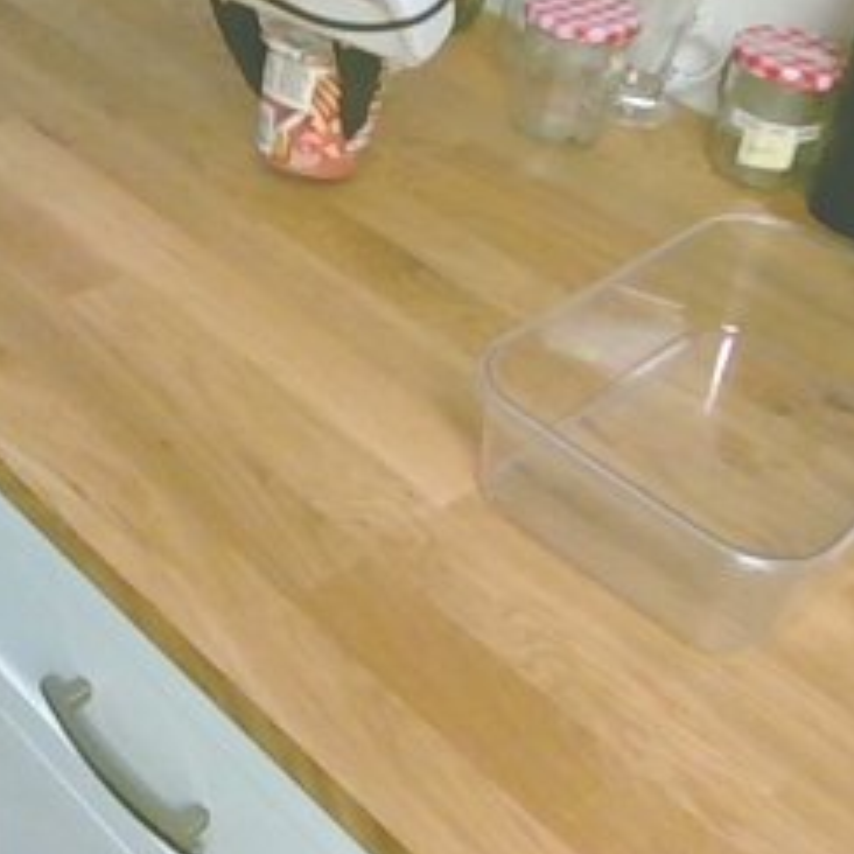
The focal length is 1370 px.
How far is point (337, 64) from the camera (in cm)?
80.0
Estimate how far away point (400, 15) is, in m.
0.713
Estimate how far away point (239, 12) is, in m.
0.817
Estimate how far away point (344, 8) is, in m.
0.744
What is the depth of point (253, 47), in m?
0.841
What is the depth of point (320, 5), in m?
0.754
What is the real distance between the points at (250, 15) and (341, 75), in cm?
6.9
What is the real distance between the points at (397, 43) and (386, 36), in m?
0.007
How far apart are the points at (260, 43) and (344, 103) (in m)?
0.068
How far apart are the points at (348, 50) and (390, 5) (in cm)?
7.4
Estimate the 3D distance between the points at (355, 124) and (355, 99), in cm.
2.3
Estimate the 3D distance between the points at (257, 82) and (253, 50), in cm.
2.8
